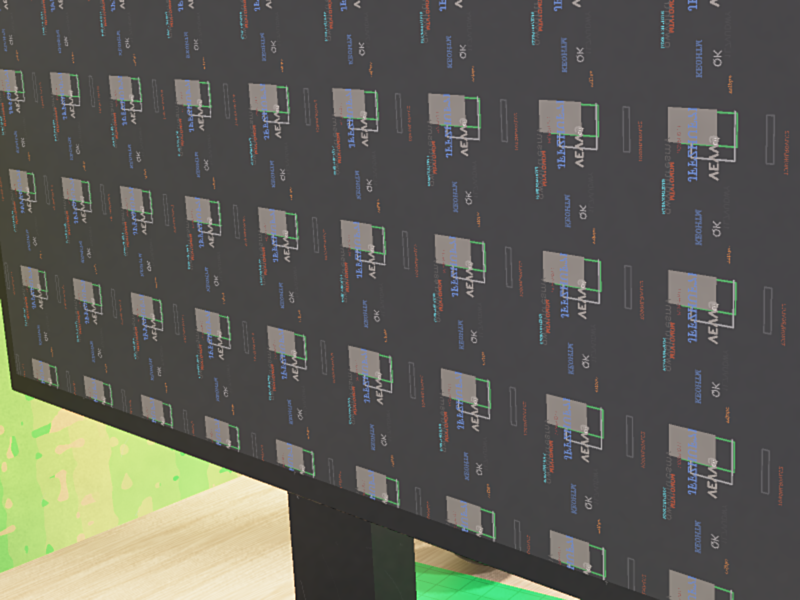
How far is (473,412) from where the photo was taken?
0.524 metres

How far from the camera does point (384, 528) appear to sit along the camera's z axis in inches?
23.79

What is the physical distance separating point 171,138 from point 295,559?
0.198m

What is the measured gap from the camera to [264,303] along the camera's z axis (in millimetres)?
602

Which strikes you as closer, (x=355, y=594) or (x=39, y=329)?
(x=355, y=594)

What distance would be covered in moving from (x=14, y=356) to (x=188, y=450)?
0.158 meters

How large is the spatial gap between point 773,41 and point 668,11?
37mm

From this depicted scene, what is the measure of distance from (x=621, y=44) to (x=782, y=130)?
0.203ft

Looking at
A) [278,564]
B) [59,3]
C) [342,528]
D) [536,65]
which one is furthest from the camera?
[278,564]

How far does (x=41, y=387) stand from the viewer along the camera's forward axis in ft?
2.498

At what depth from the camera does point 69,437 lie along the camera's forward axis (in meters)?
0.982

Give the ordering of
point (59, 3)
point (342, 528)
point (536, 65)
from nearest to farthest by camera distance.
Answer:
point (536, 65), point (342, 528), point (59, 3)

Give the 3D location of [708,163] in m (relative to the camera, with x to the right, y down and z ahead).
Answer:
(0.094, -0.041, 0.428)

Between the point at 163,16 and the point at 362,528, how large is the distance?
237 millimetres

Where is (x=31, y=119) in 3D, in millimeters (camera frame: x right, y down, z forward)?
(-185, -91, 709)

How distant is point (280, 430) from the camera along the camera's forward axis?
613mm

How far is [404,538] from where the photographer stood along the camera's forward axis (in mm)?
614

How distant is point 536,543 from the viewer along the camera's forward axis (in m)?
0.515

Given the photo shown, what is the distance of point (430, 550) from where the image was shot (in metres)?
0.888

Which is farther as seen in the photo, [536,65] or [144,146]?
[144,146]

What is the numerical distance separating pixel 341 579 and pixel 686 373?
0.230m

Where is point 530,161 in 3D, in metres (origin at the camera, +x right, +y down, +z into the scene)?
(0.044, -0.047, 0.479)

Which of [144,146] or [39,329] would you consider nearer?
[144,146]
